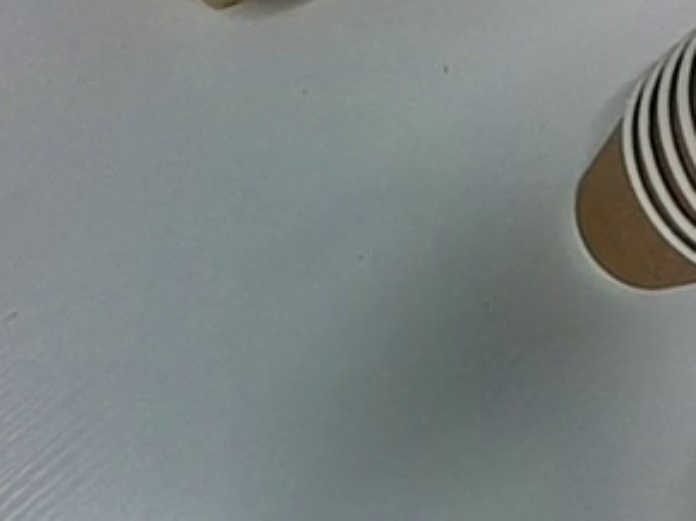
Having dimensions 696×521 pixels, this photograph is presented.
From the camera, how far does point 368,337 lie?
336 millimetres

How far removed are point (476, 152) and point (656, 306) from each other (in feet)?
0.347

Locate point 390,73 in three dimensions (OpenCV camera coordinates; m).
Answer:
(0.018, -0.084, 0.366)

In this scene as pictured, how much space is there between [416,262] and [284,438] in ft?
0.298

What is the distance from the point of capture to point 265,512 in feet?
1.033

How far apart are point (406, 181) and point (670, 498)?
181 mm

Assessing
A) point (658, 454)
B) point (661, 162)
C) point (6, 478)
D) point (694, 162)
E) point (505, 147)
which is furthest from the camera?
point (505, 147)

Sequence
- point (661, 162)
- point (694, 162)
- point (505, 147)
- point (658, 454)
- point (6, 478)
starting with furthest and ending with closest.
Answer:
point (505, 147) > point (658, 454) > point (6, 478) > point (661, 162) > point (694, 162)

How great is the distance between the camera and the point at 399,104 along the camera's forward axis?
0.362 metres

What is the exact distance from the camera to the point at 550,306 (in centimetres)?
34.6

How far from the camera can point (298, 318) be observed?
33.5 cm

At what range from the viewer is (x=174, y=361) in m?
0.326

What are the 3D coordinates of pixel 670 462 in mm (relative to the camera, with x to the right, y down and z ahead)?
(141, 87, 334)

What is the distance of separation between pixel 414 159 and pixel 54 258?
15.9 centimetres

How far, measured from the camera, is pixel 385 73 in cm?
36.5

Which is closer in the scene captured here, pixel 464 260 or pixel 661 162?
pixel 661 162

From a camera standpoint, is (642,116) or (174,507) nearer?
(642,116)

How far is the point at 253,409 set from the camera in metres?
0.324

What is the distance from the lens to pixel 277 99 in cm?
35.8

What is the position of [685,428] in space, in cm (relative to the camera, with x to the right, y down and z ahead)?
(14.9, 7.3, 33.9)

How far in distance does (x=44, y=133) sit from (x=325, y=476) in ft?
0.625

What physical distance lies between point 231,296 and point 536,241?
0.132 metres

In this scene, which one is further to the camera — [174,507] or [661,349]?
[661,349]
